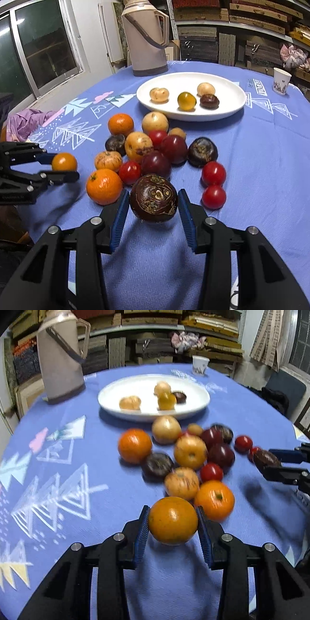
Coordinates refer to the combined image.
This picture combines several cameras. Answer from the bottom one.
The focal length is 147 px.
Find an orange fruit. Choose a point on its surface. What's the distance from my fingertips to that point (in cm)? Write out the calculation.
Where the fingertips would meet: pixel (173, 511), depth ≈ 13.1 cm
Orange fruit: pixel (173, 520), depth ≈ 9.4 cm
Ahead = object depth − fingertip depth = 9.4 − 13.1 = -3.7 cm
Right of the fingertips ≈ 0.0 cm
Down from the fingertips ≈ -0.3 cm
Distance = √(ahead² + right² + down²) = √((-3.7)² + 0.0² + (-0.3)²) = 3.7 cm
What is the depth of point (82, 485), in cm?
17.3
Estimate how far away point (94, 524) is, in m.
0.144
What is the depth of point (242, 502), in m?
0.178
